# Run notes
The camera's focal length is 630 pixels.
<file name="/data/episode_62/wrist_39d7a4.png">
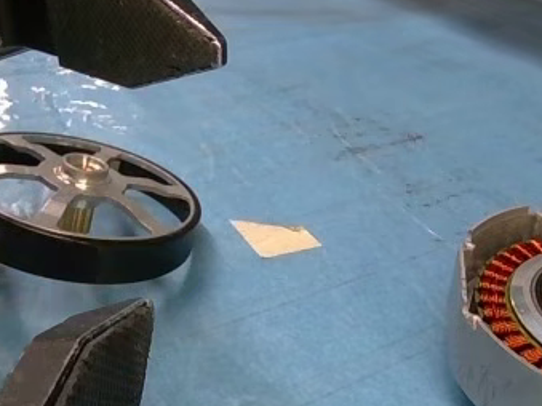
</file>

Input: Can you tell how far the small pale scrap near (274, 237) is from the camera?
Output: 9.3 inches.
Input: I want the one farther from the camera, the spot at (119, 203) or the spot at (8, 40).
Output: The spot at (119, 203).
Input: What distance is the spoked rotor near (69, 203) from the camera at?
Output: 7.8 inches.
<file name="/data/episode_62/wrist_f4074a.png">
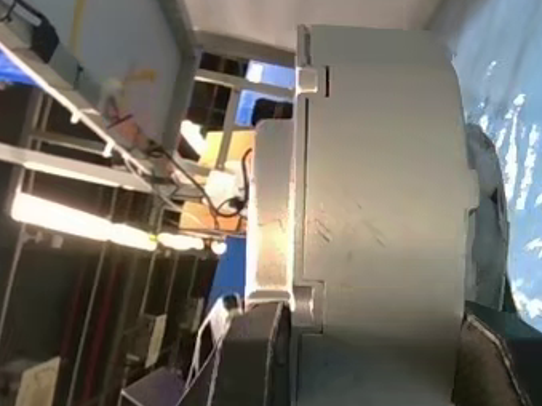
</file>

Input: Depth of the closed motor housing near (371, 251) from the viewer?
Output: 3.5 inches.
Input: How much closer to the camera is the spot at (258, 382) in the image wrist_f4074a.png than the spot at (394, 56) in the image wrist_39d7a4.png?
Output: 14.3 inches.
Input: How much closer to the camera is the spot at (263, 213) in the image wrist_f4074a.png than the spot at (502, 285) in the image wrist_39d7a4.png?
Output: 2.9 inches.
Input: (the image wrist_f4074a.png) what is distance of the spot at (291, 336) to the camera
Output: 3.5 inches.
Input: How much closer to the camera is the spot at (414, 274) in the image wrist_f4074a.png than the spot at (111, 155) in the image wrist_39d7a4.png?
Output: 6.0 inches.
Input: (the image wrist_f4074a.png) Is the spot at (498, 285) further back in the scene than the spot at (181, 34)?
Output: No.
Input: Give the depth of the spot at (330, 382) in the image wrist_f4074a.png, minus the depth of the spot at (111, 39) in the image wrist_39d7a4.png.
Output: -2.9 inches.
